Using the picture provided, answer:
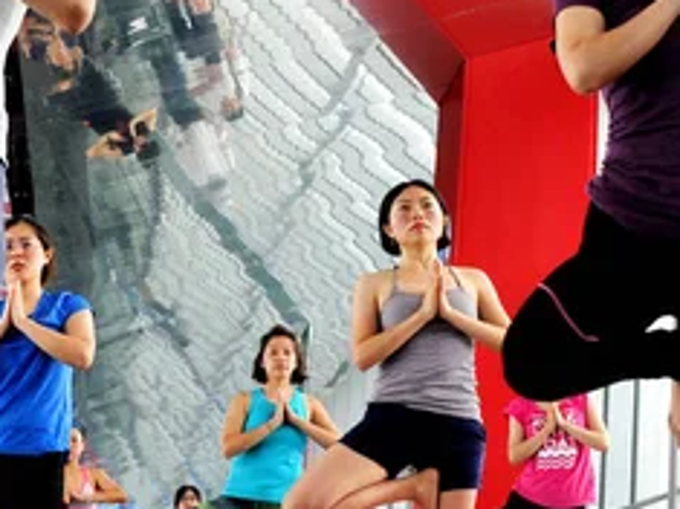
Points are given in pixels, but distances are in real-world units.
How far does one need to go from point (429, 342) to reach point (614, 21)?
3.00 metres

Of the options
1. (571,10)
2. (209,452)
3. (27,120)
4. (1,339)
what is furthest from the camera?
(209,452)

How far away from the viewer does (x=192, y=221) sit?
21829 mm

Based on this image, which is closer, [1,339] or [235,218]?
[1,339]

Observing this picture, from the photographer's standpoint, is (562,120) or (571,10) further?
(562,120)

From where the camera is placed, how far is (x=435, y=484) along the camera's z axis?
21.6 ft

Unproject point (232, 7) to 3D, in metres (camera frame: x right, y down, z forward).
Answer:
(-0.79, -1.84, 15.36)

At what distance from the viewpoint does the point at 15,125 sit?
17.6m

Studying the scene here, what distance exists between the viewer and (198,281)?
24.5m

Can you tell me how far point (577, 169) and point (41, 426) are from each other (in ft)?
26.9

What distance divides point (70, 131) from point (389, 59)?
12.2ft

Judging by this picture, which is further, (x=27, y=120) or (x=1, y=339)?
(x=27, y=120)

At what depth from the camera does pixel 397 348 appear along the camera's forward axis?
6684 mm

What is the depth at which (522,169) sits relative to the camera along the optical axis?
570 inches

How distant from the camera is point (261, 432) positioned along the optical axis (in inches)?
375

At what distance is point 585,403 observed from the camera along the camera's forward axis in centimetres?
1009

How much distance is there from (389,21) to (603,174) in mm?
11196

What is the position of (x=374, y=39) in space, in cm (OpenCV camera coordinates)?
(26, -160, 1540)

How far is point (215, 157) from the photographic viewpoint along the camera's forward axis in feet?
64.0

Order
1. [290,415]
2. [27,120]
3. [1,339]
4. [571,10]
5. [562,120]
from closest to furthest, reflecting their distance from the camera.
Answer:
1. [571,10]
2. [1,339]
3. [290,415]
4. [562,120]
5. [27,120]

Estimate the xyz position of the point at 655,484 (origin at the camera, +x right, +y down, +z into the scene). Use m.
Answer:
(2.18, 1.59, 14.84)

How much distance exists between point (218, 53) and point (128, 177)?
378 centimetres

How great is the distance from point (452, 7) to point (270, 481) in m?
5.65
